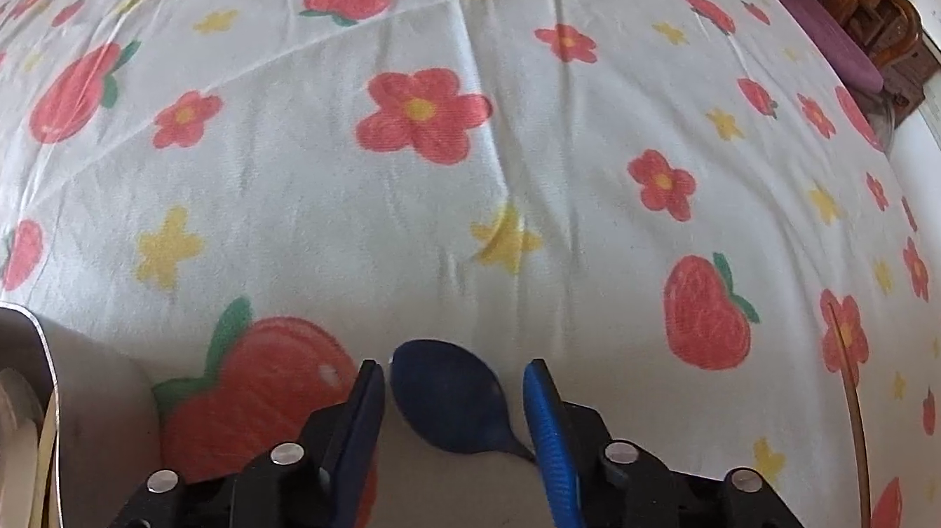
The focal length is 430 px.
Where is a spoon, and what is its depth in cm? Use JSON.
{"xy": [446, 393], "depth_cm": 12.6}
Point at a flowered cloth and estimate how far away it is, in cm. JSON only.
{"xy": [266, 140], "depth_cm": 15.8}
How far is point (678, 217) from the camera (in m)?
0.167
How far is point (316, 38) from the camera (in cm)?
18.5
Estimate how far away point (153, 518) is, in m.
0.053
